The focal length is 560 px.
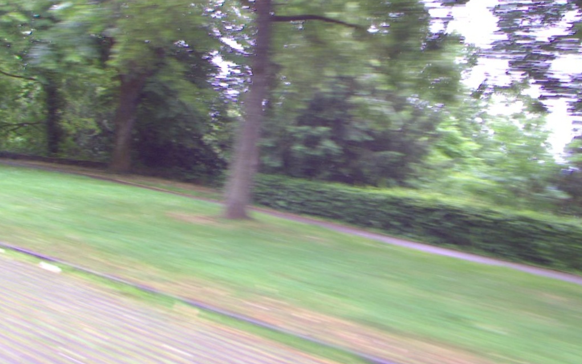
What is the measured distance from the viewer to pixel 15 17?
15840 millimetres

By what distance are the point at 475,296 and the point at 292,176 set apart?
45.2 ft

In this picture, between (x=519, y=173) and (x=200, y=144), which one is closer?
(x=519, y=173)

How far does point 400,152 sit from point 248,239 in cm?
1094

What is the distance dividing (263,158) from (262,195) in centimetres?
274

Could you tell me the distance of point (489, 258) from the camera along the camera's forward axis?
14.6 m

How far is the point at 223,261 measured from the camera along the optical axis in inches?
277

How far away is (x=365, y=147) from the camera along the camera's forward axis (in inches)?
728

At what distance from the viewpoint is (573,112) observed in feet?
34.4

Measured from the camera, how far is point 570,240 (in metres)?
13.8

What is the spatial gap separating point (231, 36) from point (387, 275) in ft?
27.1

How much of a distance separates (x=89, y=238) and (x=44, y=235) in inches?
22.7

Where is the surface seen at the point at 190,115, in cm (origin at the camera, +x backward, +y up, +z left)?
(-2516, 283, 442)

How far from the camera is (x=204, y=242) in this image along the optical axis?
836 centimetres

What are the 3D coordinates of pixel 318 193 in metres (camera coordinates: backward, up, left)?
(-18.11, -0.36, -0.91)

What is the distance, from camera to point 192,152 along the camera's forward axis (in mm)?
29011

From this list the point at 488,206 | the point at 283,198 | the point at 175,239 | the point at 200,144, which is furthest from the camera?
the point at 200,144

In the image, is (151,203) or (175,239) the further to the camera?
(151,203)

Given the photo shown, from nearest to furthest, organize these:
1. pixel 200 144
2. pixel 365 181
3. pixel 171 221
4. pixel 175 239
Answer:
pixel 175 239
pixel 171 221
pixel 365 181
pixel 200 144

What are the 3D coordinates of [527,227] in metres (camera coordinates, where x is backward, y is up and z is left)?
(-14.30, -1.15, -6.18)

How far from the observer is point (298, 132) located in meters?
18.4

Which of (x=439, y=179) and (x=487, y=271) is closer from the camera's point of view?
(x=487, y=271)

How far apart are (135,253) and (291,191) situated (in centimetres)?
1180
